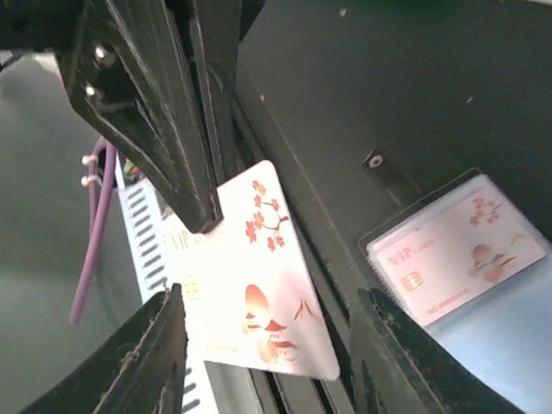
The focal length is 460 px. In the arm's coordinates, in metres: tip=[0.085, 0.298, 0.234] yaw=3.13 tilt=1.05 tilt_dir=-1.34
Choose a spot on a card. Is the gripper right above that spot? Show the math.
Card: at (466, 244)
Spot straight below the gripper: (310, 333)
Gap right in the image ≈ 0.045 m
Gap up in the image ≈ 0.081 m
Image right, in the arm's axes = (cos(yaw), sin(yaw)) = (cos(3.13), sin(3.13)) = (-1.000, 0.012)
Image up, in the arm's axes = (-sin(yaw), cos(yaw)) = (-0.012, -1.000)
Move = gap right × image right + gap up × image up = 0.045 × (-1.000, 0.012) + 0.081 × (-0.012, -1.000) = (-0.046, -0.080) m
Goal = tip + move = (0.085, 0.298) + (-0.046, -0.080) = (0.039, 0.218) m
Distance to move = √((-0.046)² + (-0.080)²) = 0.092 m
Lined up (within 0.02 m)? 0.092 ≥ 0.02, so no
